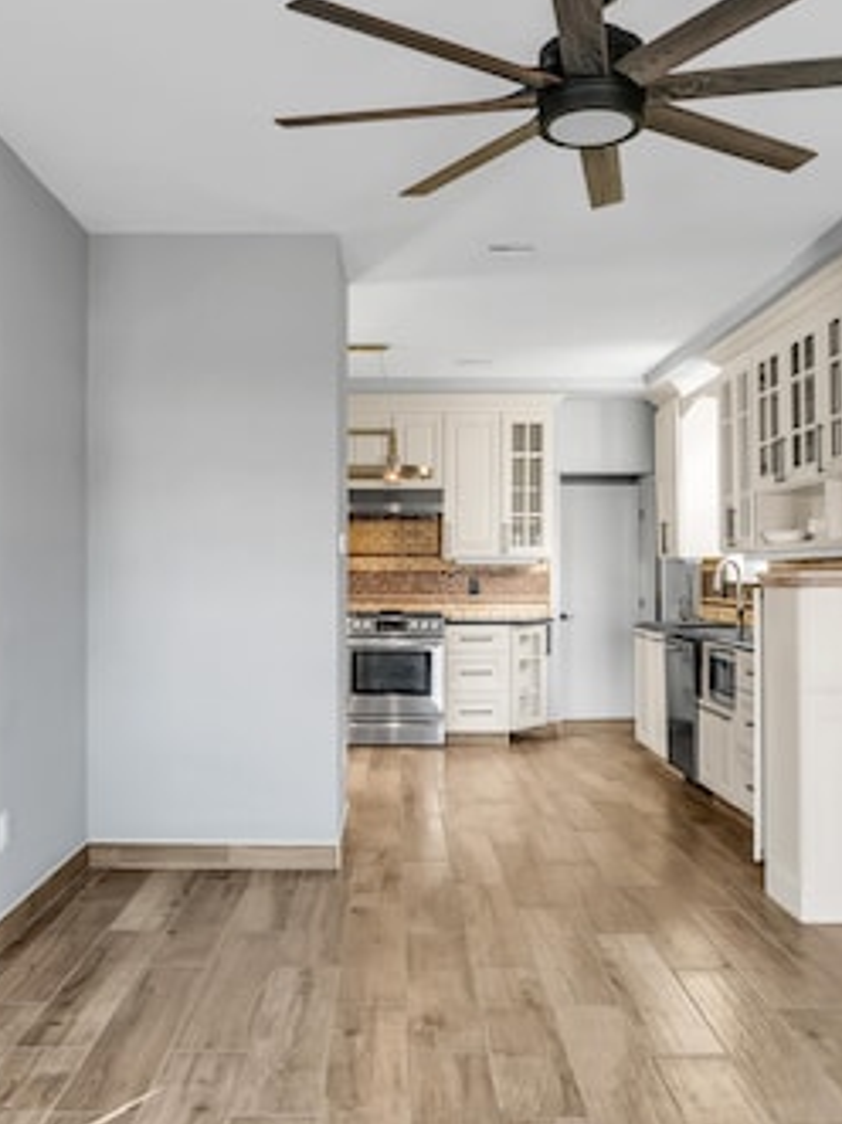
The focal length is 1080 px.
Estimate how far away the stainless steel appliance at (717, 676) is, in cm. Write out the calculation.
Edges: (720, 642), (720, 709)
Actual size ≈ 33.7 cm
Size in pixels = 709 − 642 = 67 px
Depth = focal length × actual size ÷ size in pixels = 1080 × 33.7 ÷ 67 = 543.2 cm
